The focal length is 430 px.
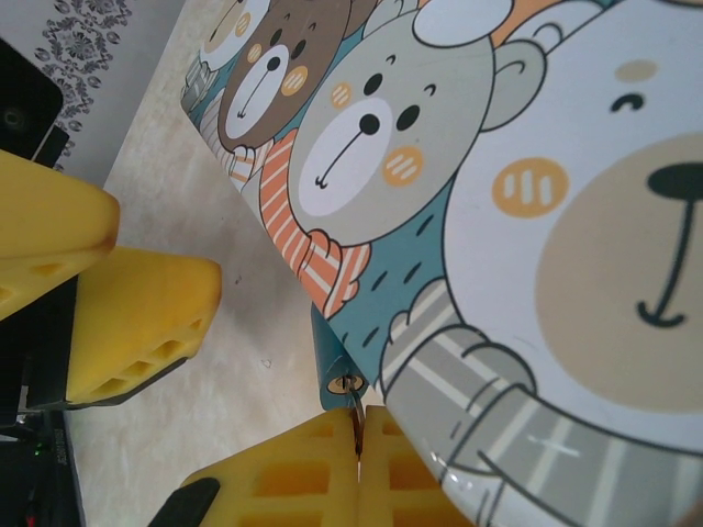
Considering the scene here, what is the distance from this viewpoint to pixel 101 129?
557 mm

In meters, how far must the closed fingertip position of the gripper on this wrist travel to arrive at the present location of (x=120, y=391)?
0.098

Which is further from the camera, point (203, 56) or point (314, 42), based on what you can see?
point (203, 56)

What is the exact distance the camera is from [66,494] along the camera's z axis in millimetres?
302

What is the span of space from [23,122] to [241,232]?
0.363 ft

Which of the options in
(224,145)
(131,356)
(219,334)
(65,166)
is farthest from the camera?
(65,166)

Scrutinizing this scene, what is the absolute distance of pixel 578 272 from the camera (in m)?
0.043

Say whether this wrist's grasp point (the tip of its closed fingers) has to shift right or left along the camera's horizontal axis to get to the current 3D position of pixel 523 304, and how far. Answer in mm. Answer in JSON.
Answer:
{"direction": "right", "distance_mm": 17}

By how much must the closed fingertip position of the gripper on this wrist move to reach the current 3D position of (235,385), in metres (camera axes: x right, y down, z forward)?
(-0.056, 0.021, 0.113)

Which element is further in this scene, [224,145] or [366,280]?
[224,145]

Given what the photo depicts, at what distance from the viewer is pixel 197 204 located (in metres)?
0.302

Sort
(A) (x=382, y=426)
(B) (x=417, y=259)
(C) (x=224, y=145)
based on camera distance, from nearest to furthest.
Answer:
1. (B) (x=417, y=259)
2. (A) (x=382, y=426)
3. (C) (x=224, y=145)

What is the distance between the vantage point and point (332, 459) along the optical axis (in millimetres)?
69

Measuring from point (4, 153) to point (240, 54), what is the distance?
63 mm

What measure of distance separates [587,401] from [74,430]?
40.8cm

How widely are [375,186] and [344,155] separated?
0.011 meters

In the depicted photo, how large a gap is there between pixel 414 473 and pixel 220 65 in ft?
0.399

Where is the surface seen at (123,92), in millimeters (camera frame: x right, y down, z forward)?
(-298, -229, 558)

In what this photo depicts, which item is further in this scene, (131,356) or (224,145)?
(131,356)

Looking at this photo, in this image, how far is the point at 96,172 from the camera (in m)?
0.569

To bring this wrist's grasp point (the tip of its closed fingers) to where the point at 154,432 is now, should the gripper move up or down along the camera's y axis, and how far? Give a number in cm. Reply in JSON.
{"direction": "down", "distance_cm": 6.0}

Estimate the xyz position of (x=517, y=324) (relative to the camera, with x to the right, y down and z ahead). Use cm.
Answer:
(1.7, 0.6, 4.5)

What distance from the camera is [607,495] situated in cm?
3.6

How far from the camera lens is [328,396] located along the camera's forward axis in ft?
0.312

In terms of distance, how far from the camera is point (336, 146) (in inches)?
2.98

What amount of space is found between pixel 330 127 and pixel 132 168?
0.441m

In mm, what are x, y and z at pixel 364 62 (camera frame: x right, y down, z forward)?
(2, -37, 78)
